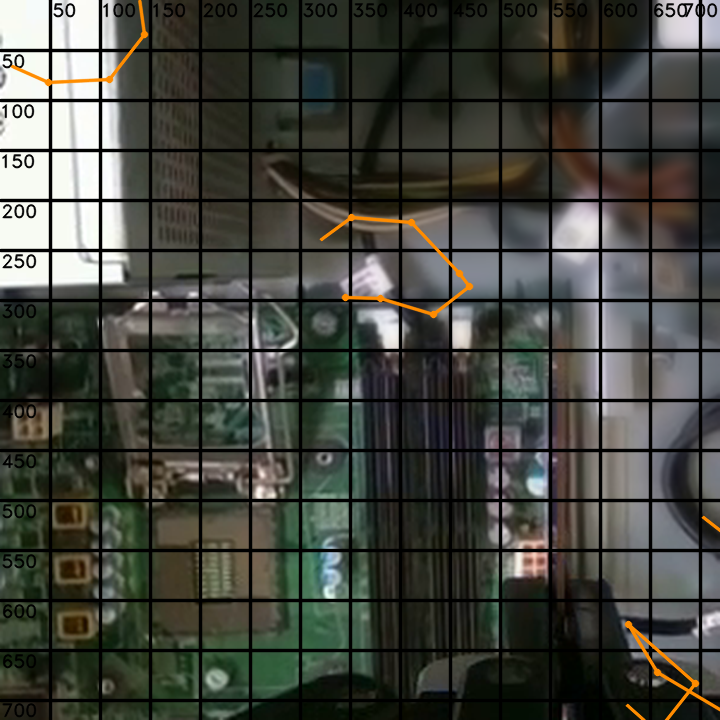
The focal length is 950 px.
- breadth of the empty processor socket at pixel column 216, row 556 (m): 0.039
